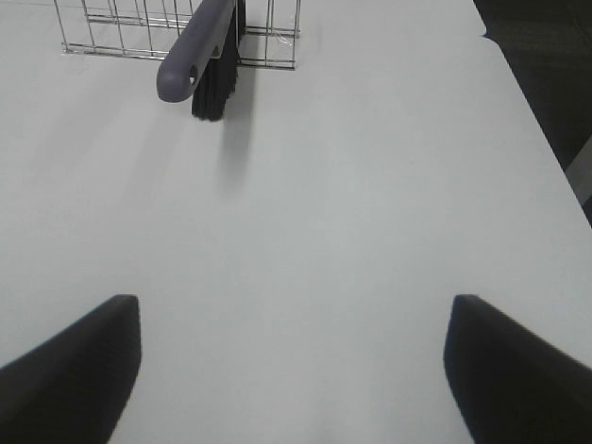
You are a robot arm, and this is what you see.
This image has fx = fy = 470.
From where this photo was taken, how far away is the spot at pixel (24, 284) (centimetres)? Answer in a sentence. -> The range from the camera to the spot at pixel (24, 284) is 39.8 cm.
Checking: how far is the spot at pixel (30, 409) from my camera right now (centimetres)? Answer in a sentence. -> The depth of the spot at pixel (30, 409) is 7.2 cm.
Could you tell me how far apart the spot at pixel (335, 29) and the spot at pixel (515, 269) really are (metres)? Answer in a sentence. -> The distance separating the spot at pixel (335, 29) and the spot at pixel (515, 269) is roughly 0.433 m.
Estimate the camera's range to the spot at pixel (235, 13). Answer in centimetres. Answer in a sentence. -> Seen from the camera, the spot at pixel (235, 13) lies at a depth of 57.5 cm.
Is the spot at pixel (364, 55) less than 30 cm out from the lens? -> No
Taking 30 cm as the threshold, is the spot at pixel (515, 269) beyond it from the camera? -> Yes
